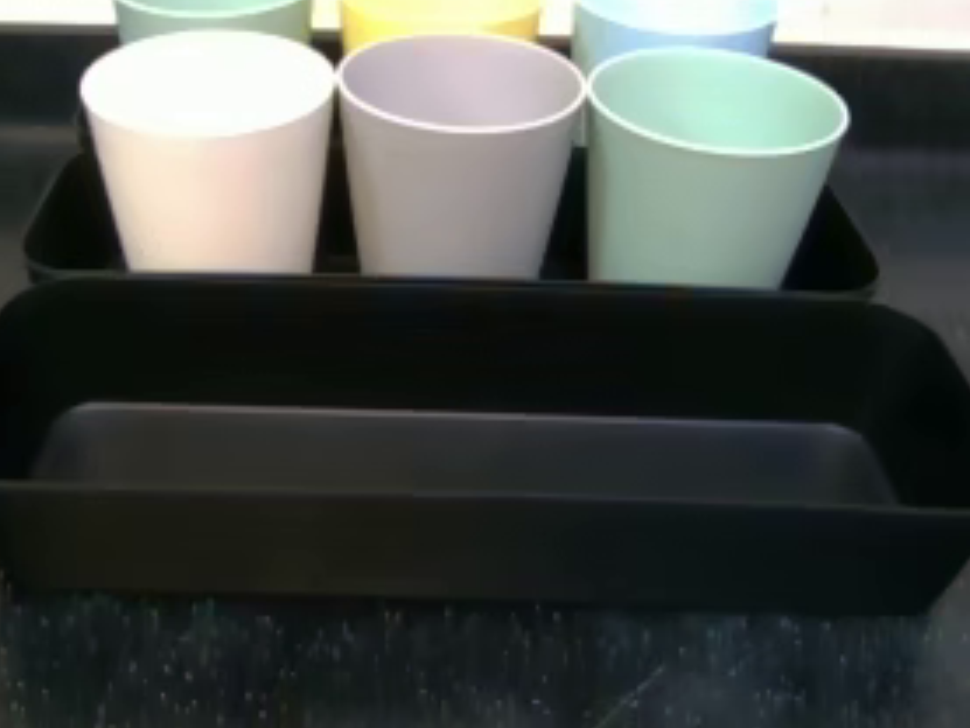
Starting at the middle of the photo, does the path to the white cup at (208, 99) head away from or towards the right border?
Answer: away from
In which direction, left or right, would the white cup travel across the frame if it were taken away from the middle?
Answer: left
